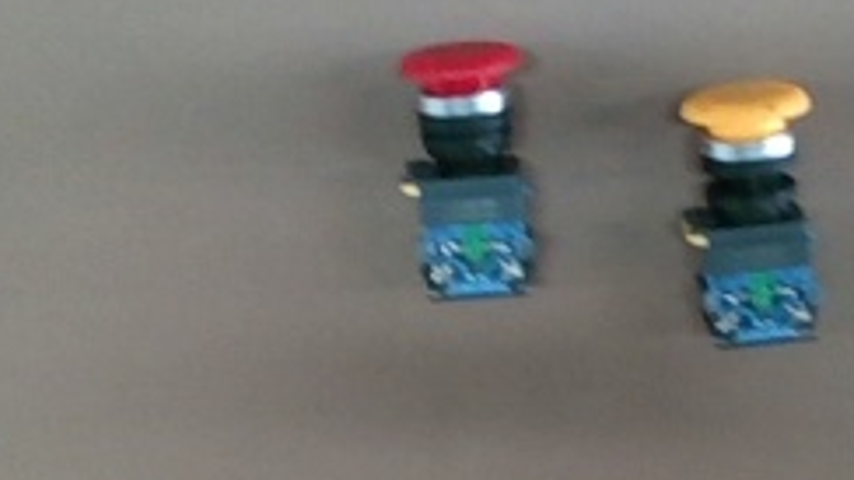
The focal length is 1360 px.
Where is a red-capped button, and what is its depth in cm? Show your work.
Position in the image: (446, 68)
Edges: (404, 75), (523, 63)
Size in pixels = √((523 - 404)² + (75 - 63)²) = 120 px
Physical size ≈ 3.6 cm
Depth = focal length × physical size / size in pixels = 1360 × 3.6 / 120 = 40.8 cm
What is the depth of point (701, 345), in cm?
46.3
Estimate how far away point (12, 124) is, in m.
0.456
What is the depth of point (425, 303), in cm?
46.4
